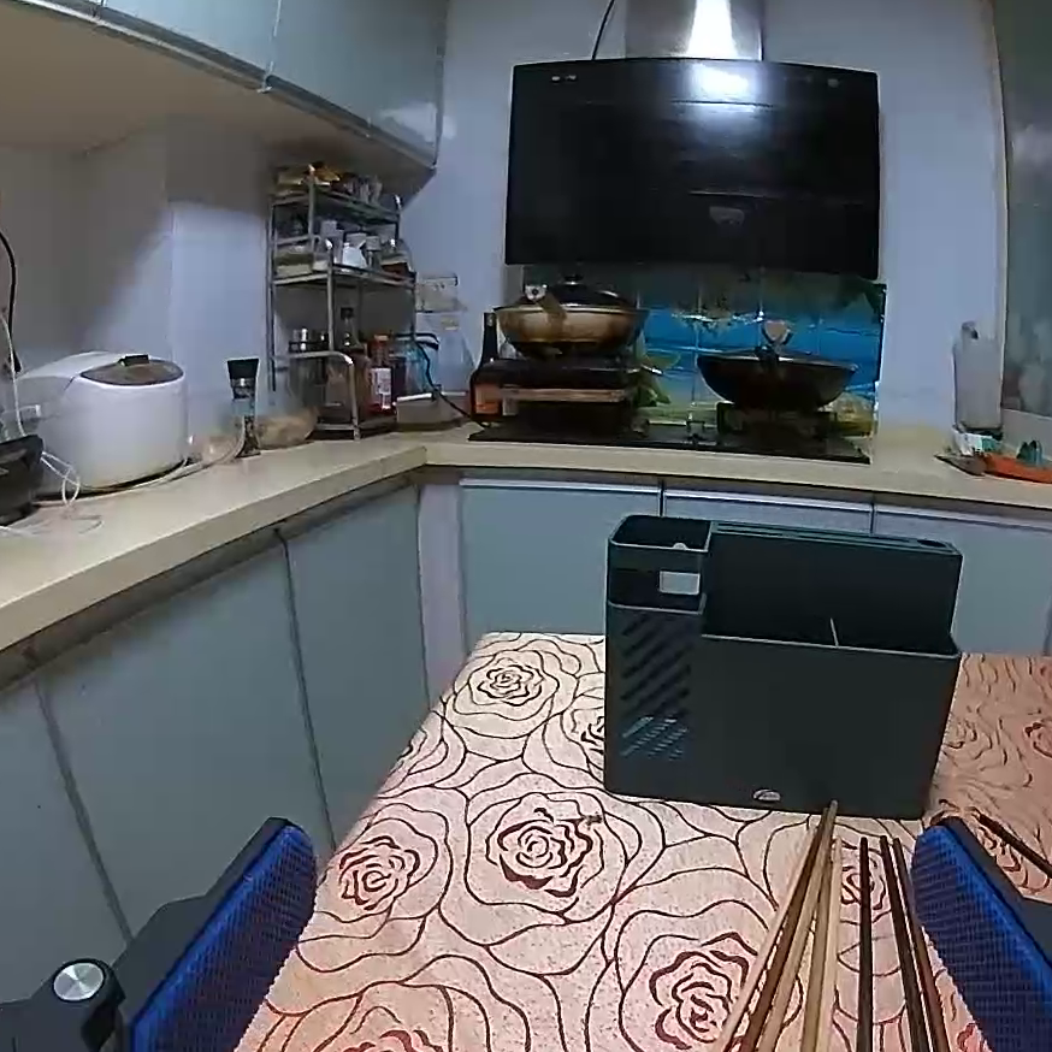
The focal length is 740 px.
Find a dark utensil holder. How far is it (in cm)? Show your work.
Pixel: (779, 668)
Opposite edges: (607, 654), (954, 684)
Span in pixels = sqrt((954 - 607)^2 + (684 - 654)^2) = 348 px
True span ≈ 20.5 cm
Distance = focal length * true span / span in pixels = 740 * 20.5 / 348 = 43.6 cm
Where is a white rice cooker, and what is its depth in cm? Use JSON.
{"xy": [111, 413], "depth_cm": 87.3}
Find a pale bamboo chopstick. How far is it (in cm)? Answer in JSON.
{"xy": [826, 880], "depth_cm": 37.7}
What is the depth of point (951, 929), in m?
0.094
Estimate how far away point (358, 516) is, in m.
1.102
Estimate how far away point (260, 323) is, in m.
1.316
